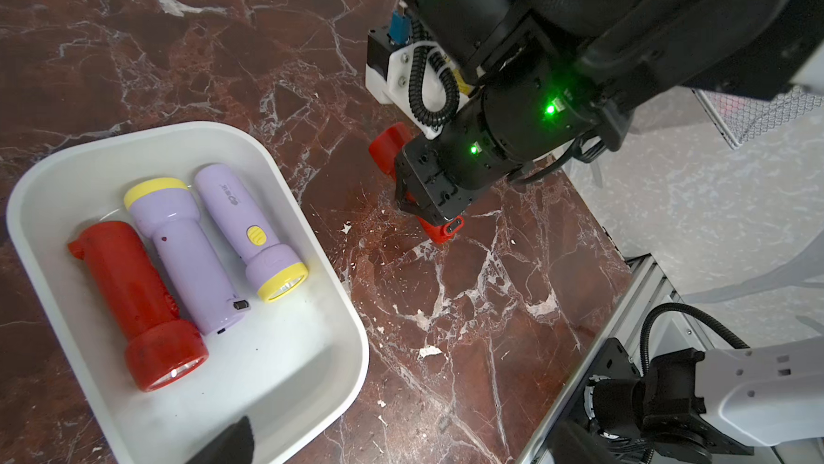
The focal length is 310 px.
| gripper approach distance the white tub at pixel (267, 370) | 145 mm |
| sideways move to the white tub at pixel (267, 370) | 119 mm to the left |
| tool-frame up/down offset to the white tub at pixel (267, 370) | 118 mm down |
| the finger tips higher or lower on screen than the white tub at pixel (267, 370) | lower |
